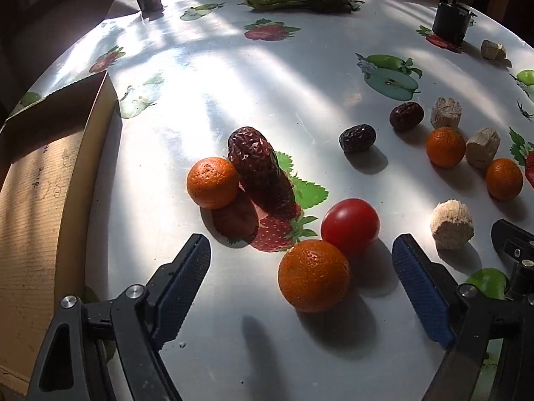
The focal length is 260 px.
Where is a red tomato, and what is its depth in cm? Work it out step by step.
Position in the image: (349, 227)
Edge pixels: (329, 210), (373, 240)
Apparent size = sqrt((373 - 329)^2 + (240 - 210)^2) = 53 px
Actual size: about 2.8 cm
Depth = focal length * actual size / apparent size = 260 * 2.8 / 53 = 13.7 cm
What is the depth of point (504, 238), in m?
0.128
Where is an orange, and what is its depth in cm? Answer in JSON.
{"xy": [313, 275], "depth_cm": 10.5}
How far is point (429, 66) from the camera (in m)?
0.276
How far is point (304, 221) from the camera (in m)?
0.155
